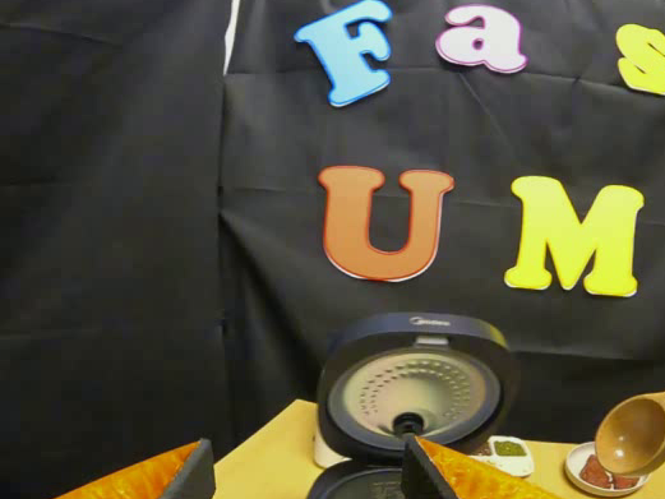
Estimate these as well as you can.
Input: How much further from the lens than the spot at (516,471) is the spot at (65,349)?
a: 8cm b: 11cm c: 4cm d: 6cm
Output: b
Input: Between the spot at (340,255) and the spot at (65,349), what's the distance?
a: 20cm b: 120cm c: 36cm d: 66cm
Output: d
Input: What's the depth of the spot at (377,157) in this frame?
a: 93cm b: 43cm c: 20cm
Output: a
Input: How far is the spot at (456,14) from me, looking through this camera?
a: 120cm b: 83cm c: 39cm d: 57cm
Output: b
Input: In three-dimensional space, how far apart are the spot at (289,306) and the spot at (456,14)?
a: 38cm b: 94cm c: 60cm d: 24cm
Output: b
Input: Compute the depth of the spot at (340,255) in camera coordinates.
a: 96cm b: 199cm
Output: a
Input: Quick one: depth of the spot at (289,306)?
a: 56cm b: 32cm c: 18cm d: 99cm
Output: d
